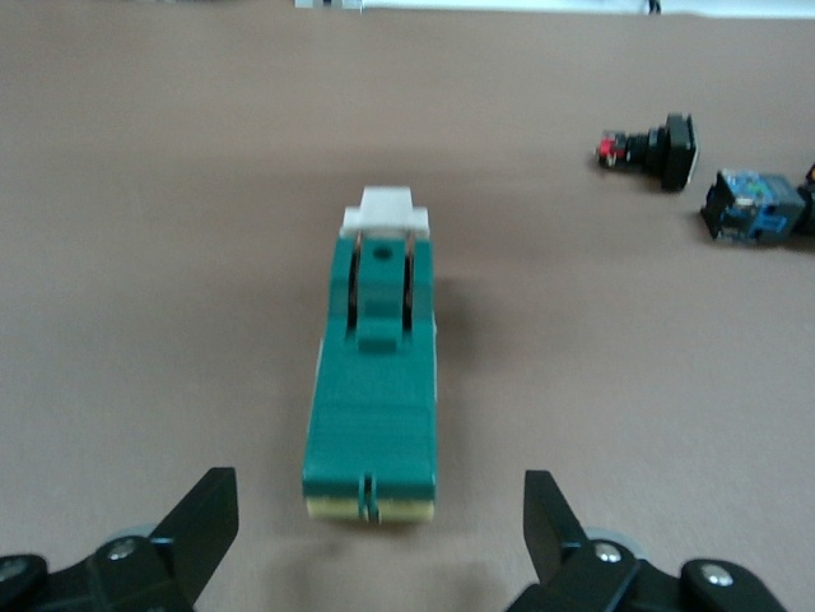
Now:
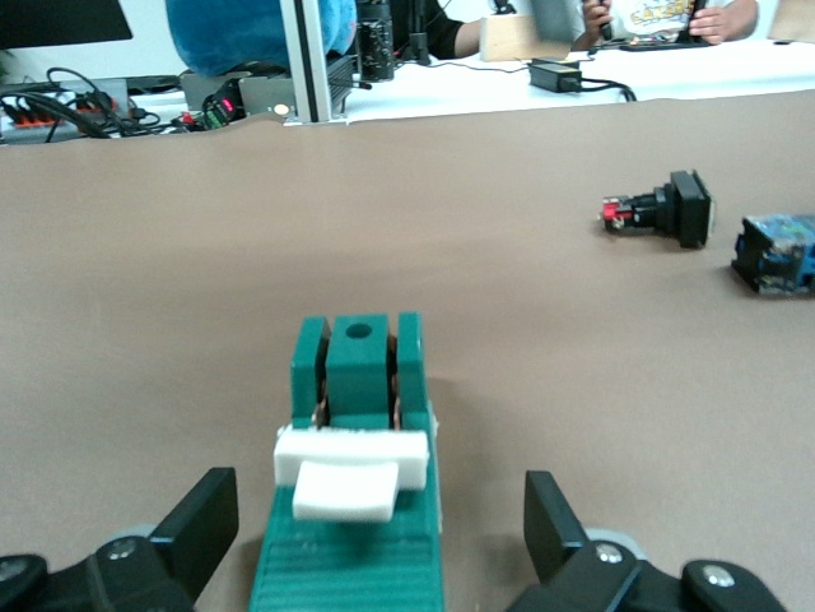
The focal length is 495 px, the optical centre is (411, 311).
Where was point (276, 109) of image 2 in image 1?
out of view
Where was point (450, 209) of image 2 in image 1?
[458, 126]
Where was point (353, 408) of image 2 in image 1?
[375, 312]
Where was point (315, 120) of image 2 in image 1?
[327, 3]
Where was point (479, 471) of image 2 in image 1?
[464, 366]
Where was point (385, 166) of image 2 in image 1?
[398, 68]
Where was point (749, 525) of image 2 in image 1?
[653, 420]
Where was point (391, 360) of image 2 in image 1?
[407, 277]
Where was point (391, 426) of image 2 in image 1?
[403, 329]
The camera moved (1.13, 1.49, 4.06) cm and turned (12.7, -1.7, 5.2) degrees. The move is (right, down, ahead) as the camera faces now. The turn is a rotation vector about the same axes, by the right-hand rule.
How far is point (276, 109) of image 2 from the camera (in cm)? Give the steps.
In image 1: out of view, so can't triangulate
Depth ≈ 67.9 cm
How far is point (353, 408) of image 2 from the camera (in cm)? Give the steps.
In image 1: (375, 312)
Lens distortion: small
With the camera's turn undone = (375, 312) rotated by (-12.7, 1.7, -5.2) degrees = (394, 426)
Parallax in x = 394 − 353 = 41 px
Pixels from centre = 394 − 411 = -17 px
Depth = (focal length × move right − pixels from centre × move ahead) / parallax = (495 × 1.13 − (-17) × 4.06) / 41 = (559.35 − (-69.02)) / 41 = 628.37 / 41 = 15.3 cm
